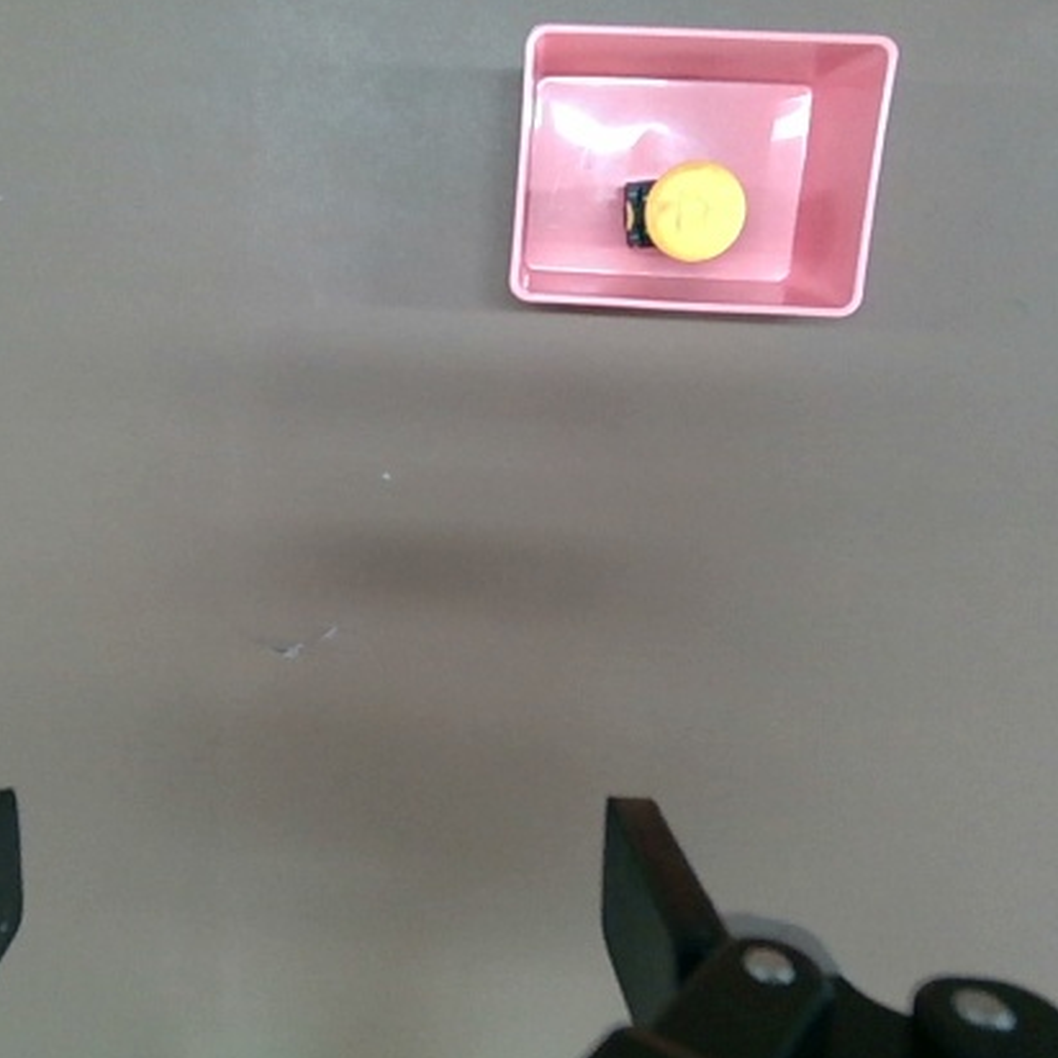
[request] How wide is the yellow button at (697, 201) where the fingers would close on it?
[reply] Approx. 3.9 cm
